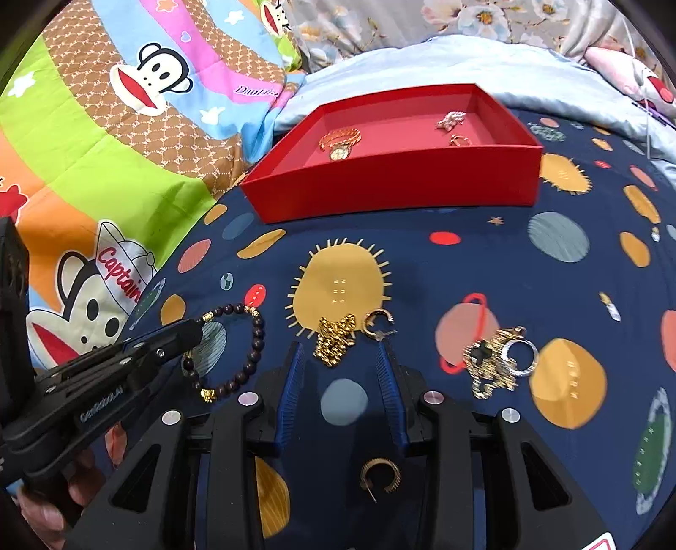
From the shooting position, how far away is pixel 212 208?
0.334 meters

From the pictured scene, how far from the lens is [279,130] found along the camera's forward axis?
0.425 meters

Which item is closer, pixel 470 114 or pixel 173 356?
pixel 173 356

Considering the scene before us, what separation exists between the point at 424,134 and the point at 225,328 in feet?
0.983

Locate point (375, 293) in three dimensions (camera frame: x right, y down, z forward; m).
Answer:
(0.021, 0.005, 0.153)

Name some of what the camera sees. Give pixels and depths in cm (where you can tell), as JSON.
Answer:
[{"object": "gold watch", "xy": [338, 150], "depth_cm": 27.3}, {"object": "gold hoop earring", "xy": [377, 324]}, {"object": "gold chain", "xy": [334, 341]}, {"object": "silver ring", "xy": [521, 358]}, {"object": "red open box", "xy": [401, 186], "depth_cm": 17.4}, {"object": "bracelet", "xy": [256, 342]}]

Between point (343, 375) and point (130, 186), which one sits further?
point (130, 186)

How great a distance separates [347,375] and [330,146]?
0.293 m

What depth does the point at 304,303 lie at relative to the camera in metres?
0.169

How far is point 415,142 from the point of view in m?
0.260

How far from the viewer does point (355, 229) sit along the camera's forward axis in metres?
0.187

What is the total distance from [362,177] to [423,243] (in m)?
0.064

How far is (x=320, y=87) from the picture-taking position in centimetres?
48.2

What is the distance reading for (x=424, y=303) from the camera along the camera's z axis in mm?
140

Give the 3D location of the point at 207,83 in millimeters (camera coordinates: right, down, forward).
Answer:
(-308, -468, 415)

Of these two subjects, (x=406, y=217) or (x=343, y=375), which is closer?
(x=343, y=375)

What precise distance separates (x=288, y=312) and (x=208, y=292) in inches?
3.54

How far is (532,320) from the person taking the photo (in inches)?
4.38
